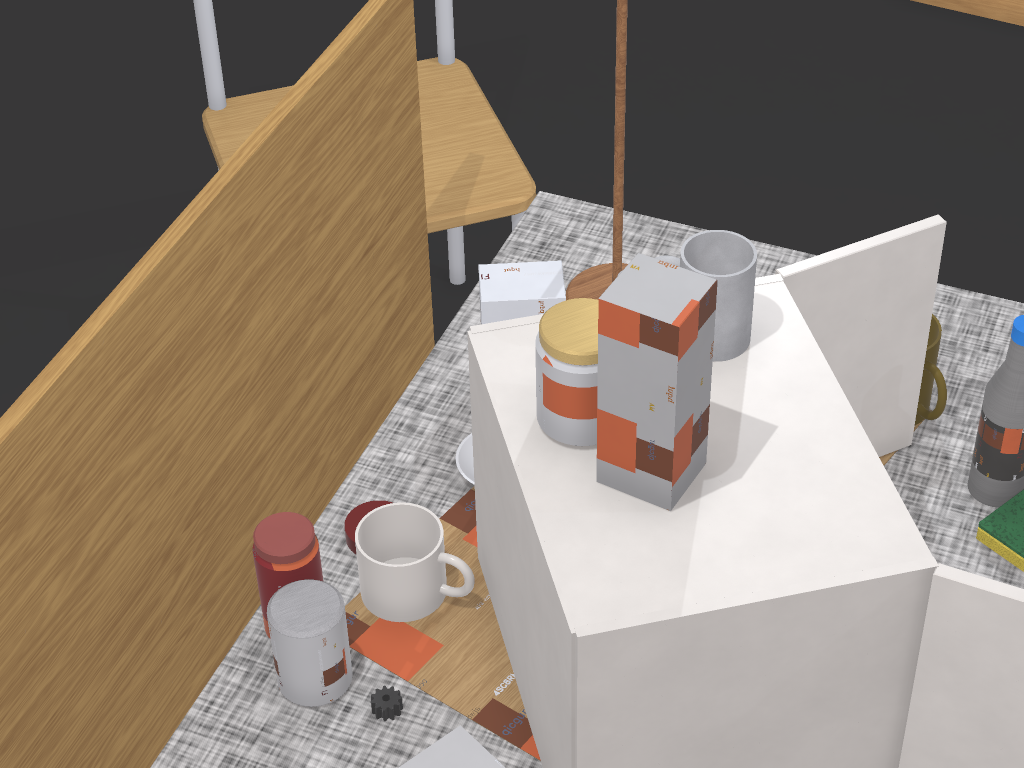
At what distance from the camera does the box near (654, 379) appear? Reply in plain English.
Approximately 1.60 m.

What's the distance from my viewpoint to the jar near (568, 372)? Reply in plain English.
Somewhere near 1.69 m.

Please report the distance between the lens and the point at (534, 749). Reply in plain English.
Close to 1.89 m.

